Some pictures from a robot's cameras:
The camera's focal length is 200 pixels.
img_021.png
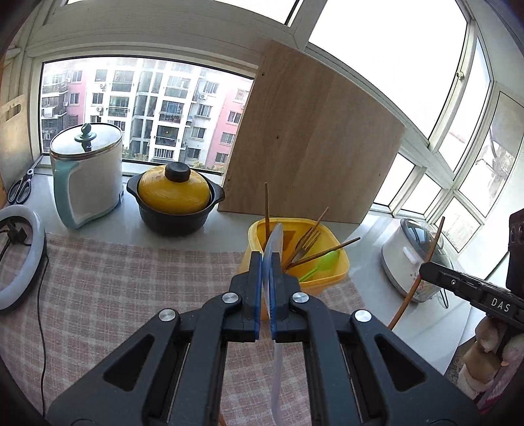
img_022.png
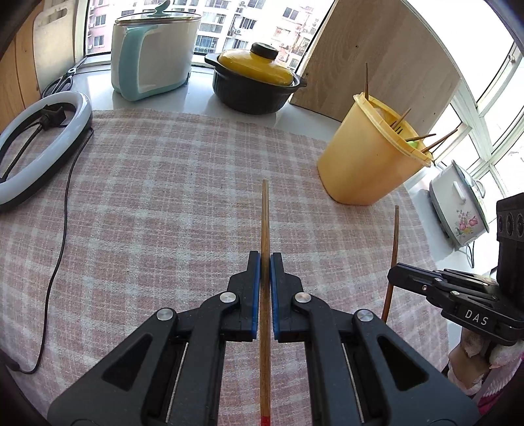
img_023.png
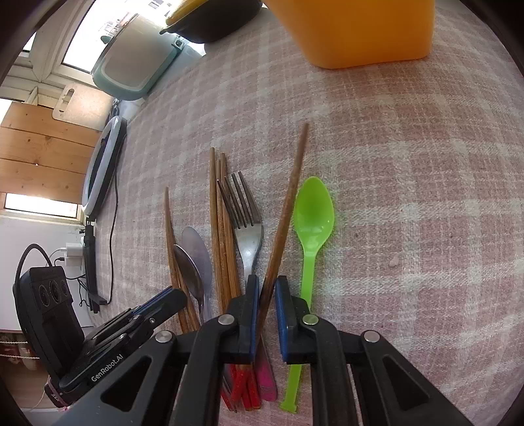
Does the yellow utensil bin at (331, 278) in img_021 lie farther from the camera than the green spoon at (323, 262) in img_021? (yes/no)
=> no
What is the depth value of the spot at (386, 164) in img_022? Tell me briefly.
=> The depth is 21 cm.
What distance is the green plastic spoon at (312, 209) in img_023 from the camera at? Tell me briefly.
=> 12 cm.
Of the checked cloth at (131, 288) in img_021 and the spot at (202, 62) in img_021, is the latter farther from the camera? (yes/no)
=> yes
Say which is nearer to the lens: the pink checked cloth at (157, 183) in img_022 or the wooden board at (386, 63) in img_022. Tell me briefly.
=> The closer one is the pink checked cloth.
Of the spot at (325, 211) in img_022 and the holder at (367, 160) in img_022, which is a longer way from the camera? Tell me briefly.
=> My answer is the spot at (325, 211) in img_022.
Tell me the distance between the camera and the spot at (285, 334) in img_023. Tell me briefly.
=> It's 7 cm away.
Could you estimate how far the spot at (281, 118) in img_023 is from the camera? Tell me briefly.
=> Approximately 14 cm.
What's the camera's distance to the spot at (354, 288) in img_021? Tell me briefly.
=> 42 cm or so.
